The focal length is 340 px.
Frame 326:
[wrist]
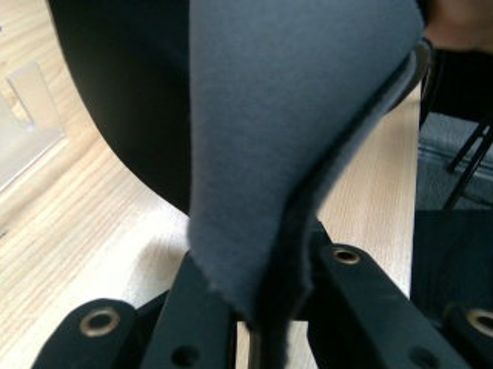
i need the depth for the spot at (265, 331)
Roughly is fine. about 0.07 m
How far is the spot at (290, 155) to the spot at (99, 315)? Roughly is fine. about 0.05 m
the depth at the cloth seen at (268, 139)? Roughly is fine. about 0.06 m
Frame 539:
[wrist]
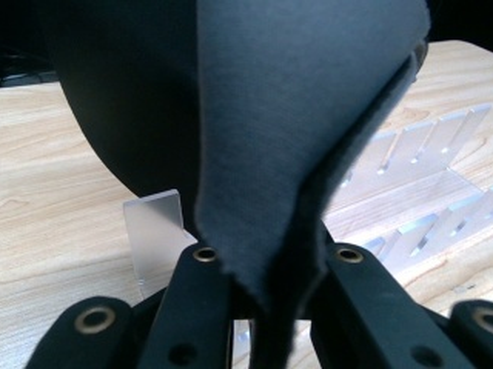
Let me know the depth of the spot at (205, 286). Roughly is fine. about 0.07 m
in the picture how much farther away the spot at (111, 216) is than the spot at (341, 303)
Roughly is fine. about 0.26 m
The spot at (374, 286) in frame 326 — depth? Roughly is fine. about 0.07 m
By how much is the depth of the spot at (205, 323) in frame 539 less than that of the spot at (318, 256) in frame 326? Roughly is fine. 0.02 m
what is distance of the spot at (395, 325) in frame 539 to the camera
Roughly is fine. about 0.06 m
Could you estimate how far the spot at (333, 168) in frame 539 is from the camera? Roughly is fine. about 0.07 m
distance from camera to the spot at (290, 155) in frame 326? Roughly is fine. about 0.06 m
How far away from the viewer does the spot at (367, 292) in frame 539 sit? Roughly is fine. about 0.07 m
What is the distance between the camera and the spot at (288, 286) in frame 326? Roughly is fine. about 0.07 m
